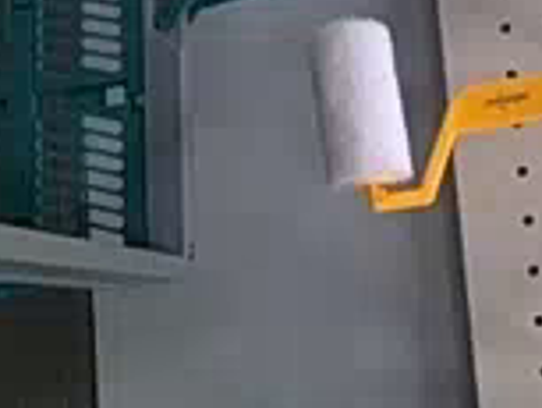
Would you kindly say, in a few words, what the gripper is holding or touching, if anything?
I can't see a clear gripper here.
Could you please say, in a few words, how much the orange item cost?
The photo can't show its price.
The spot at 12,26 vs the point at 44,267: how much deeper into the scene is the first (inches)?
6.3
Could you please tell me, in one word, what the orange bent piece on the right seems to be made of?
Plastic
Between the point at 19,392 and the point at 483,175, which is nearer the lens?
point at 483,175
